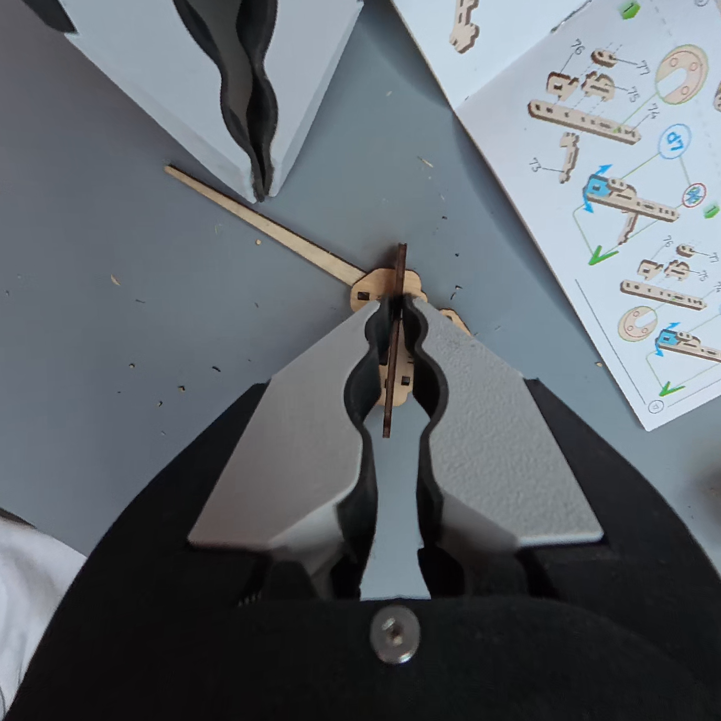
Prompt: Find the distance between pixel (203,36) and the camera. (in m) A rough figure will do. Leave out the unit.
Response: 0.09

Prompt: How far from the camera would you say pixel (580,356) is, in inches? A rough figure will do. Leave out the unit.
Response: 6

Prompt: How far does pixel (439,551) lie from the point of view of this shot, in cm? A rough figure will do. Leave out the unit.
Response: 21

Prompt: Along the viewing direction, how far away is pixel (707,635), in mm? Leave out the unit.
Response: 51

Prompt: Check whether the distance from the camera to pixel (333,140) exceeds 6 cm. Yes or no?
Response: Yes.

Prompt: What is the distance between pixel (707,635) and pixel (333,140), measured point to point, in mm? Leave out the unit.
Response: 146

